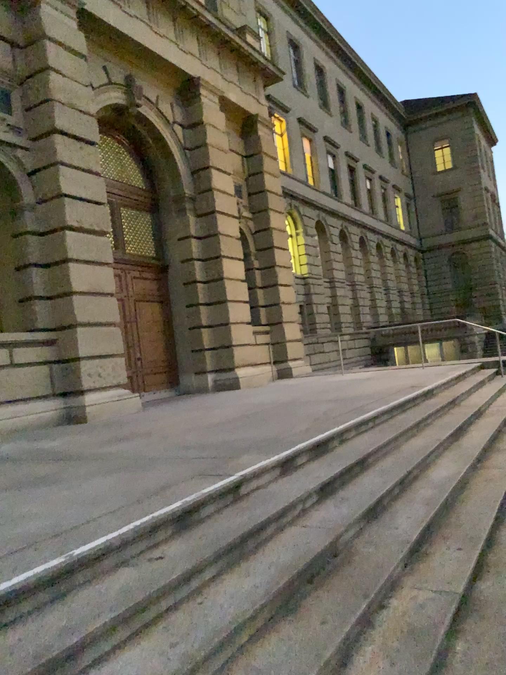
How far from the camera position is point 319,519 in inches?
129

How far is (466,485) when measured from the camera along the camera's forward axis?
4.64m

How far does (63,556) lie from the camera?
2.31 metres

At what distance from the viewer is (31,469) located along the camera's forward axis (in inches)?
171

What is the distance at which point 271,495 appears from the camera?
11.2ft

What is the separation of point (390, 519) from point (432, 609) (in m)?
0.93

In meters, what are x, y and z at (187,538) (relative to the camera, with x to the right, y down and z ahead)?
(-0.32, 1.02, 2.75)

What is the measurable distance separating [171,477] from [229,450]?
0.73 meters

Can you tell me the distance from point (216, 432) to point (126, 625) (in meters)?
2.86

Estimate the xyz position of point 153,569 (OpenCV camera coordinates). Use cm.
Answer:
(-43, 104, 243)

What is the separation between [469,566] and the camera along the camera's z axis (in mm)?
3213

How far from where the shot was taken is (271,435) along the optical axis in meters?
4.66

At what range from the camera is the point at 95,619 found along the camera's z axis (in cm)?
203

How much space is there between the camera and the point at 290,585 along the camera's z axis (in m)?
2.68

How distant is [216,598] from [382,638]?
75 cm

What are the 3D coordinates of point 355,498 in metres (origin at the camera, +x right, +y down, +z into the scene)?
(0.68, 1.10, 3.69)
